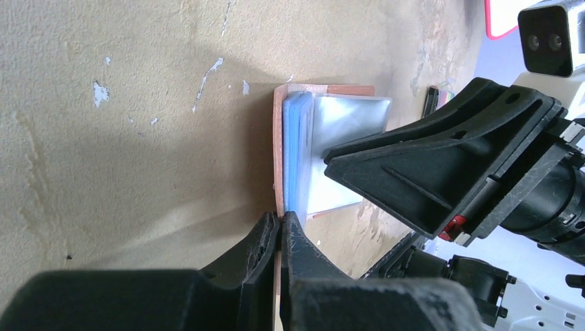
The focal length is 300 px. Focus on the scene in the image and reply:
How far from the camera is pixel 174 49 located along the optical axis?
0.126 metres

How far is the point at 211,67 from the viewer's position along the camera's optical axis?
0.142 meters

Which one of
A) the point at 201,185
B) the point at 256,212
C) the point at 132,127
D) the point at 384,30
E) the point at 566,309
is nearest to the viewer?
the point at 132,127

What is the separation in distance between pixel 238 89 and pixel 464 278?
434 mm

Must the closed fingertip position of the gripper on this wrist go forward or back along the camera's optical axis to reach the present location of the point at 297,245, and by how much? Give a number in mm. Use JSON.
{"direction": "back", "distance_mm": 52}

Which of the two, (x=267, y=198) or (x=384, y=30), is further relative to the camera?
(x=384, y=30)

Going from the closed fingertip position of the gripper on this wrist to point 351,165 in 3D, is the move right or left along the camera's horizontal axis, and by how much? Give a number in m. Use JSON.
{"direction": "right", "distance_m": 0.042}

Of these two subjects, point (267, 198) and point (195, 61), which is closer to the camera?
point (195, 61)

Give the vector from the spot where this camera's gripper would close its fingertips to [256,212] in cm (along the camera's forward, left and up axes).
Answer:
(4.6, 1.8, -0.4)

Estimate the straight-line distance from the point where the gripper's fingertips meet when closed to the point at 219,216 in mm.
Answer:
43

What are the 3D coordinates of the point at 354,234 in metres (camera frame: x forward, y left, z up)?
(0.334, -0.064, -0.075)

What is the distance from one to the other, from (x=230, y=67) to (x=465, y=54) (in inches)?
20.54

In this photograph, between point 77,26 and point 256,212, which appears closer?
point 77,26

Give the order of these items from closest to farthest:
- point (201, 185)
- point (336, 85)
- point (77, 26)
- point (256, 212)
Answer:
point (77, 26) → point (201, 185) → point (256, 212) → point (336, 85)

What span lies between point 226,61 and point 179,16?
2.9cm

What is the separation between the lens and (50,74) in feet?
0.316

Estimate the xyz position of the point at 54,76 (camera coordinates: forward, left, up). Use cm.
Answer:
(9.7, 8.0, 3.1)

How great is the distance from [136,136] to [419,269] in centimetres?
47.1

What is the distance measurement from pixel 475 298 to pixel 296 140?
1.344 feet

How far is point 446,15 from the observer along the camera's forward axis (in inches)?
15.29

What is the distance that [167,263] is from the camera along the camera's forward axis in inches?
5.90

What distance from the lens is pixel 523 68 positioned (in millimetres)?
584

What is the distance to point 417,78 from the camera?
360 mm

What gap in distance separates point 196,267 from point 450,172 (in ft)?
0.513

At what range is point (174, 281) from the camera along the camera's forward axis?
32 millimetres

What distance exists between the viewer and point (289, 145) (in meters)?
0.136

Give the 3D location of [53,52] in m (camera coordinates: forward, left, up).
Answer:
(0.096, 0.080, 0.038)
